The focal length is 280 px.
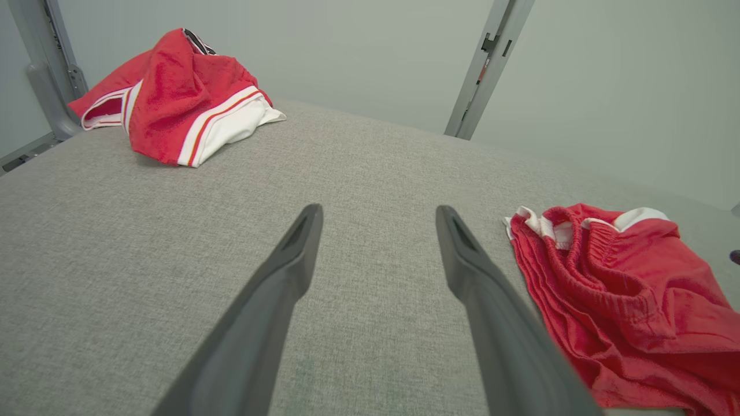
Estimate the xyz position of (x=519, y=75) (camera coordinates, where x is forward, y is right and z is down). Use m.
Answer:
(0.657, 0.353, -0.293)

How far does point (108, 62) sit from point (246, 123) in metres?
0.673

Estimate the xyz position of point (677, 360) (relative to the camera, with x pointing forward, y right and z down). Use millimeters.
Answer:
(168, 198, 105)

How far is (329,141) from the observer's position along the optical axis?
13.18 inches

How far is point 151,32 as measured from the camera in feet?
2.054

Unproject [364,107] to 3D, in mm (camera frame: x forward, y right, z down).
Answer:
(718, -14, -234)

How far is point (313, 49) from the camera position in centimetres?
64.3

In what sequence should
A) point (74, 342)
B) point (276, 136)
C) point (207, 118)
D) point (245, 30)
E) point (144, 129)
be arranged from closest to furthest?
point (74, 342) → point (144, 129) → point (207, 118) → point (276, 136) → point (245, 30)

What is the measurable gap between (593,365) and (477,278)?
0.167 meters

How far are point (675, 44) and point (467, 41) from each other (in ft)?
1.564

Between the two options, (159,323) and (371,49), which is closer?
(159,323)

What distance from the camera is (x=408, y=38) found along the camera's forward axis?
2.037ft

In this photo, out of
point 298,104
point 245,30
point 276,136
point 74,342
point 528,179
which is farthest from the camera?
point 245,30

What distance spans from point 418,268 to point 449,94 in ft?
1.935

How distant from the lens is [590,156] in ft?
2.519

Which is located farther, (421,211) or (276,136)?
(276,136)

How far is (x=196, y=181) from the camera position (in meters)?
0.240

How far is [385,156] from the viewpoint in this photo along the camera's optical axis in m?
0.333

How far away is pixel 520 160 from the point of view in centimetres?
42.1

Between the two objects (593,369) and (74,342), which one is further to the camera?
(593,369)

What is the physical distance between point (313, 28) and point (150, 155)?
51.4cm

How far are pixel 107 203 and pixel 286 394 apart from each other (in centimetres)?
19.6

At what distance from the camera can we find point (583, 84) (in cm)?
65.9
